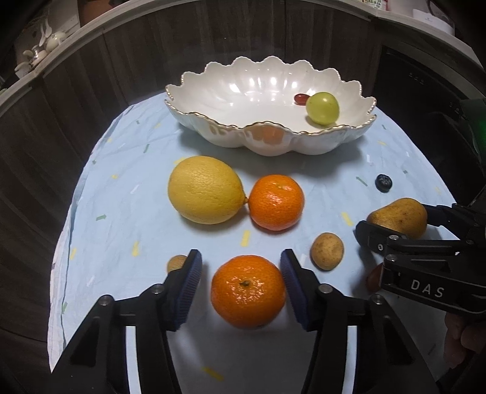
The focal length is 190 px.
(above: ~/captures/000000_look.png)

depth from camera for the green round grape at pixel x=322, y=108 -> About 199 millimeters.
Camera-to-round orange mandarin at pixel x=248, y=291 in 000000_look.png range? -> About 93 millimeters.
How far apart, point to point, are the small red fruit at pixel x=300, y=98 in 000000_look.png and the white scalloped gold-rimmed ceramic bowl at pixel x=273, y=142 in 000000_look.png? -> About 182 millimeters.
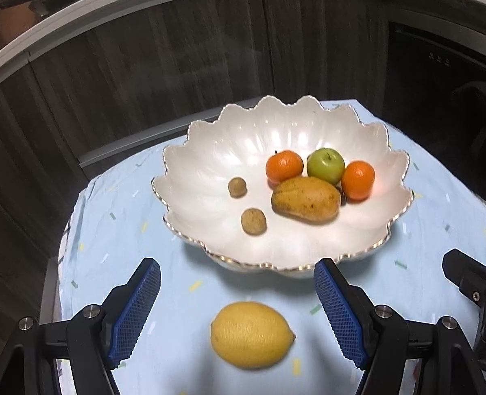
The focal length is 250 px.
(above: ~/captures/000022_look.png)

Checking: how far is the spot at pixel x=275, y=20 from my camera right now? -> About 510 millimeters.
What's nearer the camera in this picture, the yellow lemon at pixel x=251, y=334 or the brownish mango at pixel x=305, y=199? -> The yellow lemon.
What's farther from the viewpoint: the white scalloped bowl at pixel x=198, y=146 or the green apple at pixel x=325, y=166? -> The white scalloped bowl.
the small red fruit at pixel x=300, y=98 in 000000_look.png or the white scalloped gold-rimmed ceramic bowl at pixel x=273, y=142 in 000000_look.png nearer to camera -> The white scalloped gold-rimmed ceramic bowl.
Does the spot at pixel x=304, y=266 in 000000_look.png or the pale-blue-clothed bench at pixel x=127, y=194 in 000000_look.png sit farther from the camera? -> The pale-blue-clothed bench at pixel x=127, y=194 in 000000_look.png.
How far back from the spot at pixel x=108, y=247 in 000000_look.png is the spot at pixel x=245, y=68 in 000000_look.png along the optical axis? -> About 137 millimeters.
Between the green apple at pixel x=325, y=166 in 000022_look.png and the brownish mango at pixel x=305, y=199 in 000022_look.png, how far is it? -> About 53 millimeters.
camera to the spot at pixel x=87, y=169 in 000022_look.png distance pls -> About 614 millimeters.
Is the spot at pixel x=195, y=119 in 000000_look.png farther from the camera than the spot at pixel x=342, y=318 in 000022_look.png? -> Yes.
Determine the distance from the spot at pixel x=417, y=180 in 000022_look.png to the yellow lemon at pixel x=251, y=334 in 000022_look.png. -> About 296 millimeters.
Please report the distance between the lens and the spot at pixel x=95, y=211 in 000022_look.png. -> About 327 millimeters.
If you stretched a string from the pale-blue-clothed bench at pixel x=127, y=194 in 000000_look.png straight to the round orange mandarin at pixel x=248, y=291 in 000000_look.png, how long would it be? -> About 170 millimeters.
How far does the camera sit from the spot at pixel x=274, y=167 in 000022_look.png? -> About 288 millimeters.
